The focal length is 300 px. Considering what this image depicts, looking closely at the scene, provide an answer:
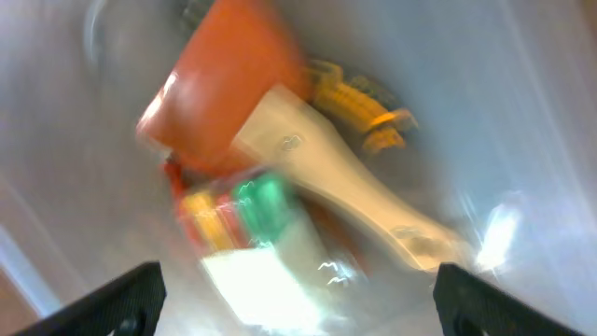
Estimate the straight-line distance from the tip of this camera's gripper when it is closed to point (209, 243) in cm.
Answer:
8.6

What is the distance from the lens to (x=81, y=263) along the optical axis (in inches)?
8.34

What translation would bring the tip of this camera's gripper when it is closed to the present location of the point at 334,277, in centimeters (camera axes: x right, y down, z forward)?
(2.8, 4.3, 11.9)

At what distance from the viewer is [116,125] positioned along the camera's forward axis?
19.8 centimetres

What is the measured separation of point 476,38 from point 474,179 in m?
0.092

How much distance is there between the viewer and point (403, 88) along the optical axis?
0.645 ft

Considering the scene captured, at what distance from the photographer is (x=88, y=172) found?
7.95 inches

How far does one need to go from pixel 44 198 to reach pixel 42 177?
1.4cm

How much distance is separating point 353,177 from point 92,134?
171mm

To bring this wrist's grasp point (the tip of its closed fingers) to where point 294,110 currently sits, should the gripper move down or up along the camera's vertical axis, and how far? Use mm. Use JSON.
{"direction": "up", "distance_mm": 64}

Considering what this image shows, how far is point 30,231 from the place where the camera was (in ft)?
0.683

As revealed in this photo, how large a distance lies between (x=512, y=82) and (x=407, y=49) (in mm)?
74

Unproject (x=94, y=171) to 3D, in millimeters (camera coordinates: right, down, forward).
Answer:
(-135, 3, 202)

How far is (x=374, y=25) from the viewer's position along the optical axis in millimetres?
191

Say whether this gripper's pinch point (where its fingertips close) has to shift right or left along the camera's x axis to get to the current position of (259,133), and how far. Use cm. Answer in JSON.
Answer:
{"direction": "left", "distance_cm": 1.9}

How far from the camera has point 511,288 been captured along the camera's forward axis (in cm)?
21.8

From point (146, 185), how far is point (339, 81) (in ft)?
0.468

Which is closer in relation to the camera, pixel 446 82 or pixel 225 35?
pixel 225 35

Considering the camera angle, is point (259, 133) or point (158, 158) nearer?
point (259, 133)

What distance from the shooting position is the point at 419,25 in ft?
0.627

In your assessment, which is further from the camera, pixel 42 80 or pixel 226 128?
pixel 42 80

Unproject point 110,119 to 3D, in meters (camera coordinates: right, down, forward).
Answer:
(-0.122, -0.031, 0.197)

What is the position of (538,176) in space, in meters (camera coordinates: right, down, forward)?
(0.167, 0.007, 0.206)

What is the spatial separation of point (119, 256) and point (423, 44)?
250mm

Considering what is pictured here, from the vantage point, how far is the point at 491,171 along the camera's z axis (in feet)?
0.672
